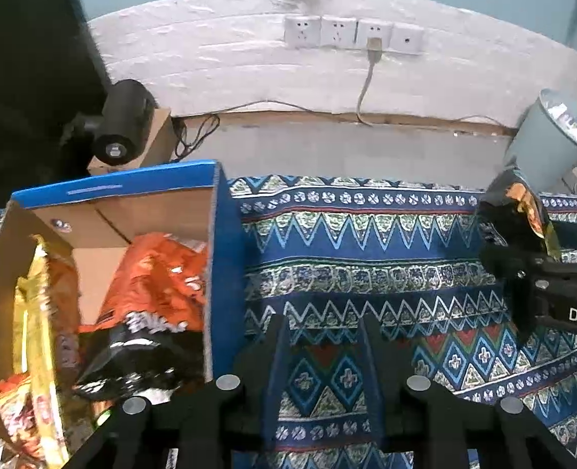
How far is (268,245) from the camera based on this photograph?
11.15 inches

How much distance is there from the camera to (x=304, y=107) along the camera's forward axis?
845 millimetres

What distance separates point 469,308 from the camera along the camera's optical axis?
0.263 metres

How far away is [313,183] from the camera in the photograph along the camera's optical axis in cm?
29.8

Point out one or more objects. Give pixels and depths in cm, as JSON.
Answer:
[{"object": "blue patterned cloth", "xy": [373, 266], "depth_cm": 27.6}, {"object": "blue cardboard box", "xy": [220, 255], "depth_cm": 18.5}, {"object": "grey bin", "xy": [552, 138], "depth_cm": 56.6}]

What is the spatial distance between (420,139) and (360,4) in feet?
1.450

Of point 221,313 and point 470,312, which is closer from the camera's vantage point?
point 221,313

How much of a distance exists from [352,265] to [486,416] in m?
0.218

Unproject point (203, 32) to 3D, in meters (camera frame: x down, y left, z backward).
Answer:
(-0.481, 0.217, -0.621)

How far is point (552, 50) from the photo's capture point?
0.524 meters

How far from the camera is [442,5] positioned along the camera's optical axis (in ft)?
1.697

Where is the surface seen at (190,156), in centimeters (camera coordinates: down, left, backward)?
(-21.7, 27.7, -83.6)

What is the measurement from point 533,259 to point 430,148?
2.618 feet

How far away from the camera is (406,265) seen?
0.278 metres

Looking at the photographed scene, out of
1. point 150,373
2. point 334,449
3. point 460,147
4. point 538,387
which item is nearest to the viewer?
point 150,373

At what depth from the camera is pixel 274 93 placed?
2.639 ft

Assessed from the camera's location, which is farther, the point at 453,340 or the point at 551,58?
the point at 551,58

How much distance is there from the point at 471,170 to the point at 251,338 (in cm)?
83.7
